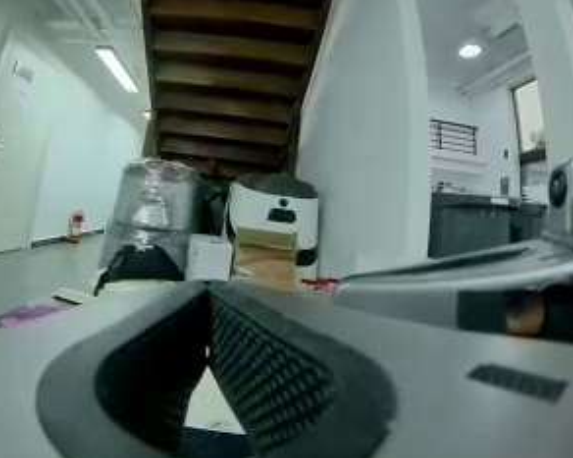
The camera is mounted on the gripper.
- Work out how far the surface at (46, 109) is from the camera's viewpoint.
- approximately 7.3 ft
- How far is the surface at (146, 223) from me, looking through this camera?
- approximately 5.3 ft
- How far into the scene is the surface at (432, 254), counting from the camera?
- approximately 4.5 ft
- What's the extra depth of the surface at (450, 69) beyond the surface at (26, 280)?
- approximately 14.0 ft
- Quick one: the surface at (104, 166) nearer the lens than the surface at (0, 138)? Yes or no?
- no
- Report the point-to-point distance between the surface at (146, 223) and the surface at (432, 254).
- approximately 4.8 ft
